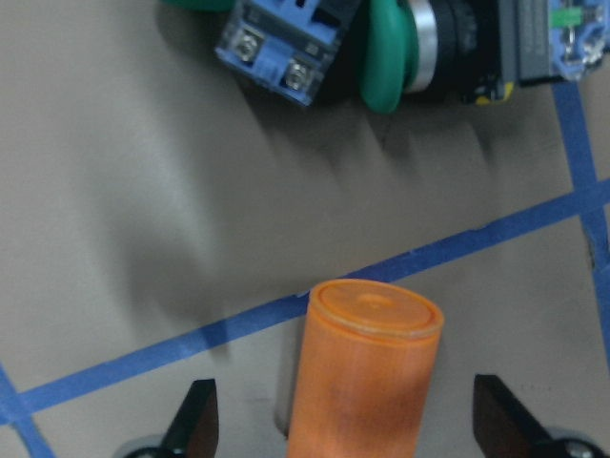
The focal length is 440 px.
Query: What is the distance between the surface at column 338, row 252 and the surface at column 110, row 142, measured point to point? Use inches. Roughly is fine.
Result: 4 inches
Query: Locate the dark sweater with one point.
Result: Dark sweater not visible
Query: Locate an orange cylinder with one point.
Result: column 366, row 372
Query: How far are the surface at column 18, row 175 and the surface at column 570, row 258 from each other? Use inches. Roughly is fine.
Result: 8 inches
